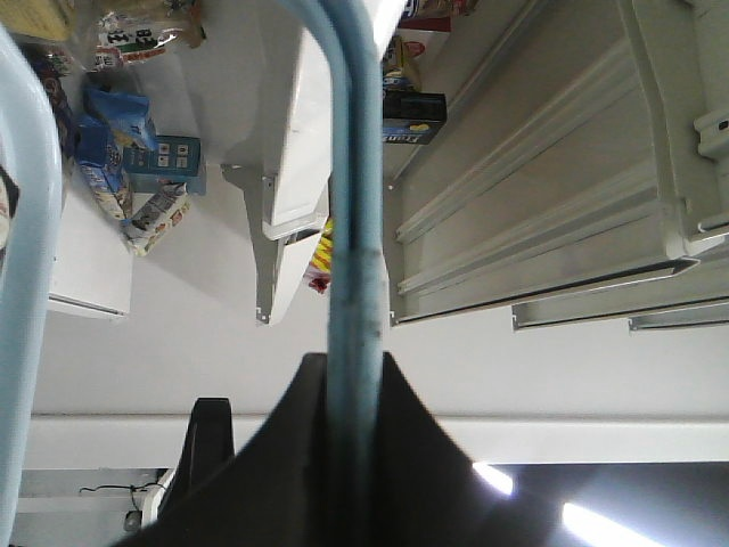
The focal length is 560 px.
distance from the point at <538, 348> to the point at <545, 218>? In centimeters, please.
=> 92.2 cm
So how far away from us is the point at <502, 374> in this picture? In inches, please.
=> 55.9 in
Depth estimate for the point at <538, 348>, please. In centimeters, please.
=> 144.5 cm
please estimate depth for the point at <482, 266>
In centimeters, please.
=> 82.7 cm
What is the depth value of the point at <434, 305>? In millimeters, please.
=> 1072 mm
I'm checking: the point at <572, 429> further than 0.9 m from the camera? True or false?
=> true
